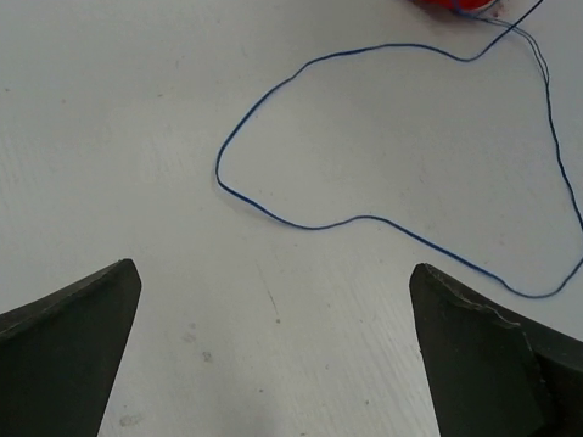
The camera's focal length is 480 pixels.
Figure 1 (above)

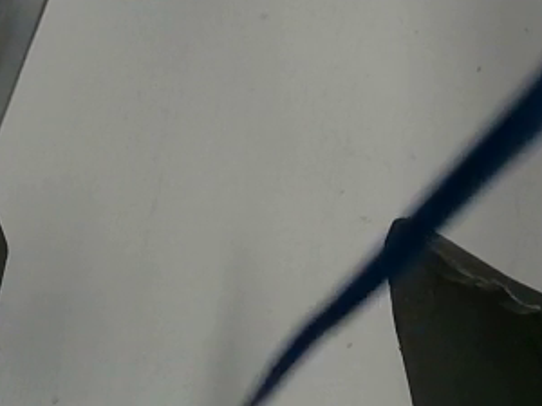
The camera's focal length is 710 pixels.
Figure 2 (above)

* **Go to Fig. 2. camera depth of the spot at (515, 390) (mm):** 90
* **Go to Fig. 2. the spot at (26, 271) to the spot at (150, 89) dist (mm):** 124
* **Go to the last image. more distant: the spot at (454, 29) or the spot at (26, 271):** spot at (454, 29)
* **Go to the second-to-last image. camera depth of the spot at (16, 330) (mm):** 89
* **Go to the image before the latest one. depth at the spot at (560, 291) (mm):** 343
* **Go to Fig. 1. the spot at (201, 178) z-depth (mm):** 327
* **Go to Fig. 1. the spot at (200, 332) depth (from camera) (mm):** 284
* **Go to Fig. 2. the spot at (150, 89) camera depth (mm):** 398
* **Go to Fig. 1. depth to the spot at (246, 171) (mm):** 336
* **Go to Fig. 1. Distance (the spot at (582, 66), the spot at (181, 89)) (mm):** 375
